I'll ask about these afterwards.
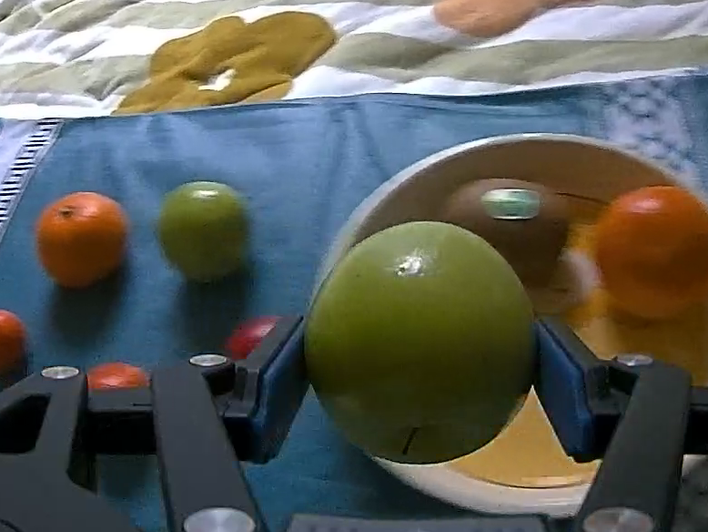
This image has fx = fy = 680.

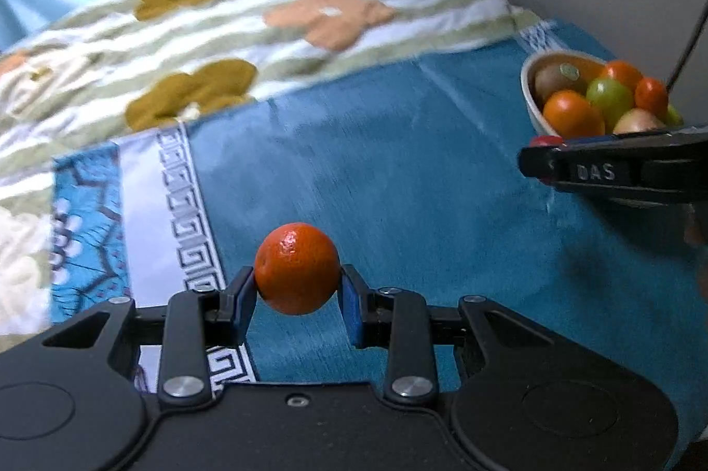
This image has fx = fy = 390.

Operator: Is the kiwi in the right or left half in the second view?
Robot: right
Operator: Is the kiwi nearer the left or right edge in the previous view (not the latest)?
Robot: right
